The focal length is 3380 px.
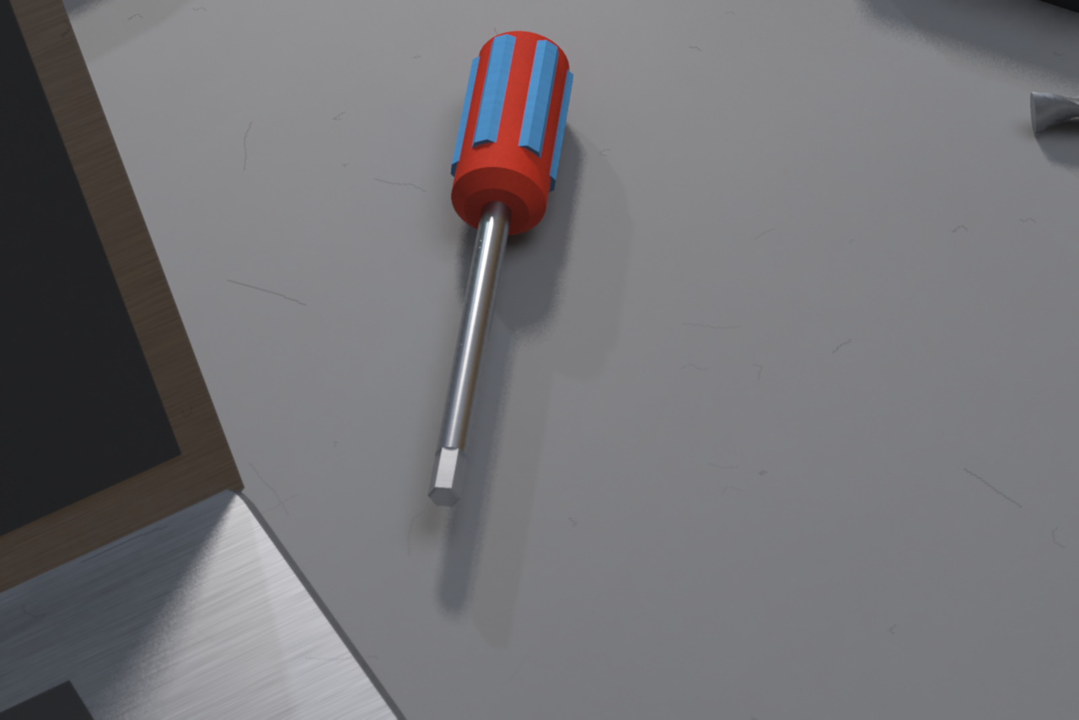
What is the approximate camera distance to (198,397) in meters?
0.62

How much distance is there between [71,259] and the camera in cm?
60.6

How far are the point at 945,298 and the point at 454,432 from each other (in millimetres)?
106

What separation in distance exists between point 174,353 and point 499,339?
76mm

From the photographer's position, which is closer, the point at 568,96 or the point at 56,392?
the point at 56,392

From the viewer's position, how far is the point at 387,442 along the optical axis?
25.47 inches

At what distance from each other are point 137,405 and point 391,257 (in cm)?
8.4

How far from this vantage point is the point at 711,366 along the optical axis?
2.157 ft

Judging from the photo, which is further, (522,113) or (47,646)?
(522,113)

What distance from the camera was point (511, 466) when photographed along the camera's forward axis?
64.2 cm

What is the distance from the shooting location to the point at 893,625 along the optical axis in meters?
0.61

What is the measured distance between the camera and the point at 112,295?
2.001 feet

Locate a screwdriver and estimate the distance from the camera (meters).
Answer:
(497, 206), 0.670 meters

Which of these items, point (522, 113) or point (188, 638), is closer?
point (188, 638)

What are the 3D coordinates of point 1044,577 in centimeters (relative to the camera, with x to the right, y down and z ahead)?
(9.2, 4.0, 61.9)

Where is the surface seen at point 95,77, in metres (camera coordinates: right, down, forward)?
(-0.095, -0.060, 0.720)

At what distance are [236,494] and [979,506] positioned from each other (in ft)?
0.45

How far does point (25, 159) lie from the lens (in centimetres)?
60.0
